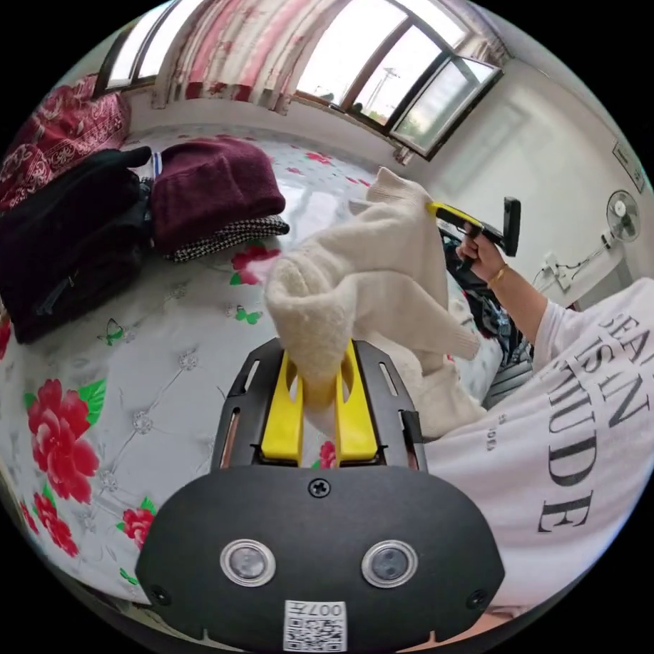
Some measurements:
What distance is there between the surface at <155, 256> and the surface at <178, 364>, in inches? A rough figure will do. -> 10 in
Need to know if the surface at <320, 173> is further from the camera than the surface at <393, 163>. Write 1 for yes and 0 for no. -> 0
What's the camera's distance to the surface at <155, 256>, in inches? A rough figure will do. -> 12 in
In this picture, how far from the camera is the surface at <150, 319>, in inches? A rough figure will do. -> 10 in
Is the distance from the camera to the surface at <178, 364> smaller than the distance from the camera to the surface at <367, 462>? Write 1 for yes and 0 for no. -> 0
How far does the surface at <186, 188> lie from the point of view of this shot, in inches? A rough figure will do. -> 10 in
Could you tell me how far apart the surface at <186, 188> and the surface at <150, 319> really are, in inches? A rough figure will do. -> 9 in
